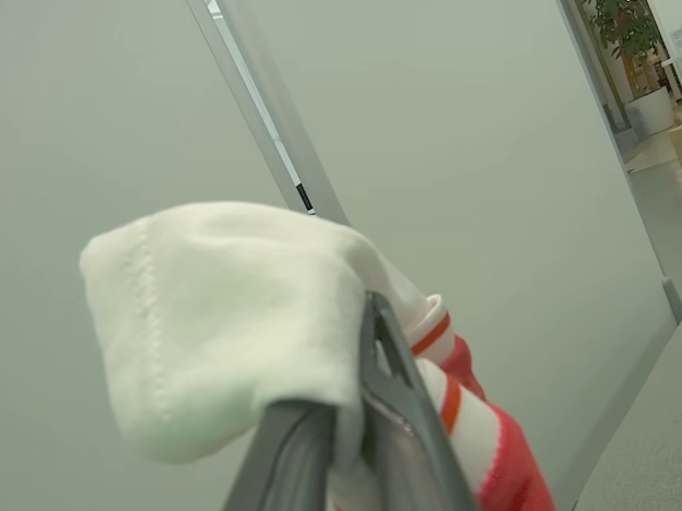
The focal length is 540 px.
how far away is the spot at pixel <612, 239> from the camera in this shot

Maybe 1321 millimetres.

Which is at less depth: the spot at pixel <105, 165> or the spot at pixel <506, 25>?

The spot at pixel <105, 165> is nearer the lens.

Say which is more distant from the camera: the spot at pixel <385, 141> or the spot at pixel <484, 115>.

The spot at pixel <484, 115>.

